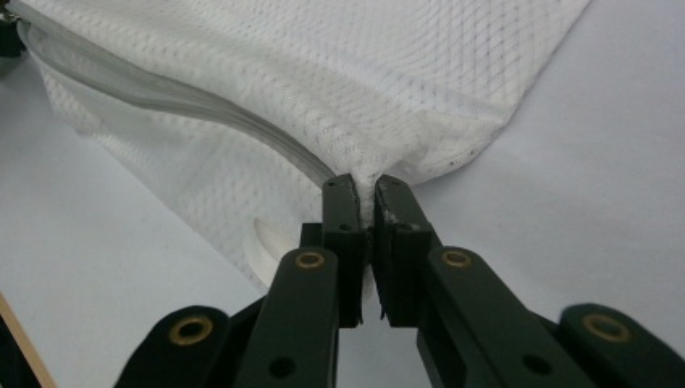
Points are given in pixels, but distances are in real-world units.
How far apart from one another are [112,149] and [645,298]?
0.947ft

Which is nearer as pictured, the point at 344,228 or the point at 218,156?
the point at 344,228

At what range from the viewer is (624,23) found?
149 millimetres

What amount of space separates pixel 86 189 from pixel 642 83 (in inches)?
12.16

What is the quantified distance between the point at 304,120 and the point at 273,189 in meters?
0.038

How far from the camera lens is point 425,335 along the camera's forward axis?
0.074m

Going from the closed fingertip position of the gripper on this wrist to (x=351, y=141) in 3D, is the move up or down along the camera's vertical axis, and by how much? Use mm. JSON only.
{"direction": "up", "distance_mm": 27}

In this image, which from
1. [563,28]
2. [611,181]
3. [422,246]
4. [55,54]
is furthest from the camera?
[55,54]

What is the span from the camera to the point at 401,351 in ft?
0.452

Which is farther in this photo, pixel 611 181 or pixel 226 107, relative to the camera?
pixel 226 107

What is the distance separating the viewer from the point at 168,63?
0.177 meters

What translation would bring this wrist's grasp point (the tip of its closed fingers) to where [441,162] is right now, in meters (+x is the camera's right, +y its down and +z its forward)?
(0.033, -0.022, 0.032)

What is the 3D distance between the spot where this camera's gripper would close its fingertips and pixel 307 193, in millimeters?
43

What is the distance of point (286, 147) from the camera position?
0.517 feet

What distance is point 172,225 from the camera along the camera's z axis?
19.8cm

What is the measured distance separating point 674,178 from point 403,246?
12.0 cm

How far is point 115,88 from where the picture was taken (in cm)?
20.7

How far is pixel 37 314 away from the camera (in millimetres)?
214

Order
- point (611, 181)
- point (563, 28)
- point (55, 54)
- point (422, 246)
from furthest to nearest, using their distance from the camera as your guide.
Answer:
point (55, 54), point (563, 28), point (611, 181), point (422, 246)

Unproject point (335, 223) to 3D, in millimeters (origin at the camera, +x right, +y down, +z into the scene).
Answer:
(-1, 7, 83)

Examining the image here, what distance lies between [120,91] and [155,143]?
3.9cm

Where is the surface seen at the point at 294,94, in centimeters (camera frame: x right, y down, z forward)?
(-2.0, -4.3, 15.2)

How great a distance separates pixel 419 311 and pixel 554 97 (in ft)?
0.406

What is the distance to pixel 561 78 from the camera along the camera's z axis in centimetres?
15.2

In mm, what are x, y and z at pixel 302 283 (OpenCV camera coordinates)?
(-7, 16, 65)

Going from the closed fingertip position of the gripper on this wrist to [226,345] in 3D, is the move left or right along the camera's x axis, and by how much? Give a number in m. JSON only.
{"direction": "left", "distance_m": 0.027}

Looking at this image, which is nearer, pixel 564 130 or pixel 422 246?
pixel 422 246
